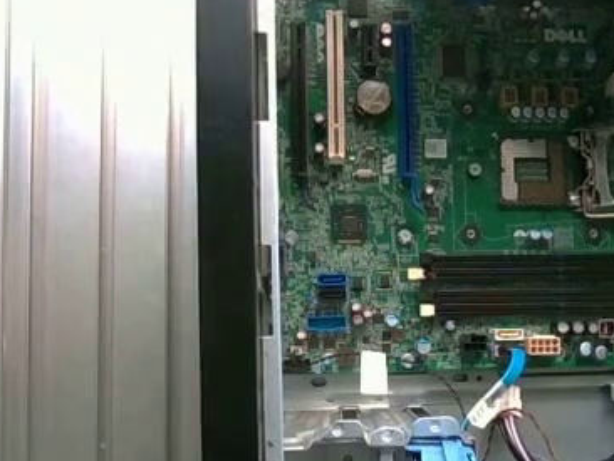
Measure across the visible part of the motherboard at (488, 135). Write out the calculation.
True size ≈ 22.2 cm
Edges: (488, 2), (488, 367)
Size in the image = 367 - 2 = 365 px
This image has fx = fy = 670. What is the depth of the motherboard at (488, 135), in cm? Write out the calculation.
Depth = focal length · true size / size in the image = 670 · 22.2 / 365 = 40.8 cm
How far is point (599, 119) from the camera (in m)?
0.41
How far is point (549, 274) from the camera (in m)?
0.40
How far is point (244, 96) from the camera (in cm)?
22.9
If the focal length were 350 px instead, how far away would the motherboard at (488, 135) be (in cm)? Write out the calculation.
Depth = focal length · true size / size in the image = 350 · 22.2 / 365 = 21.3 cm
